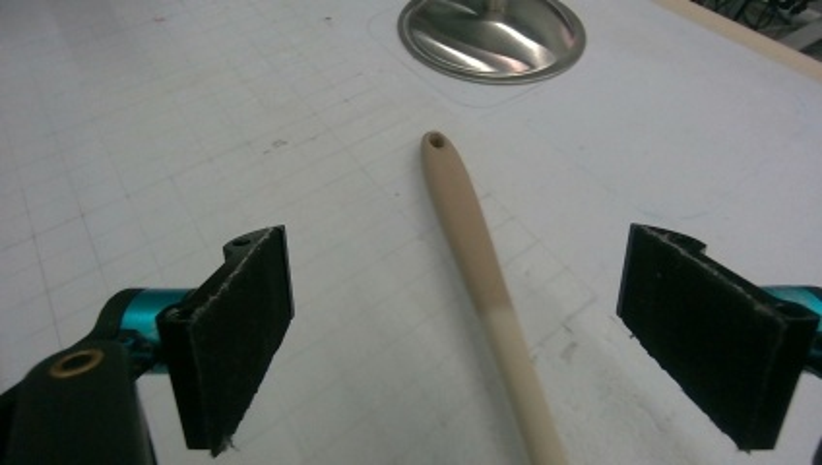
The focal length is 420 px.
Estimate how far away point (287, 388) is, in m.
0.178
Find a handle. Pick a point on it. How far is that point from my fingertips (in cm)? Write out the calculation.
Where the fingertips would meet: at (443, 264), depth ≈ 11.2 cm
Handle: at (448, 185), depth ≈ 23.1 cm
Forward = object depth − fingertip depth = 23.1 − 11.2 = 11.9 cm
Right of the fingertips ≈ 1.2 cm
Down from the fingertips ≈ -3.5 cm
Straight-line distance = √(forward² + right² + down²) = √(11.9² + 1.2² + (-3.5)²) = 12.5 cm
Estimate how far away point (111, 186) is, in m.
0.237
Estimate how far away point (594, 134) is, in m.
0.263
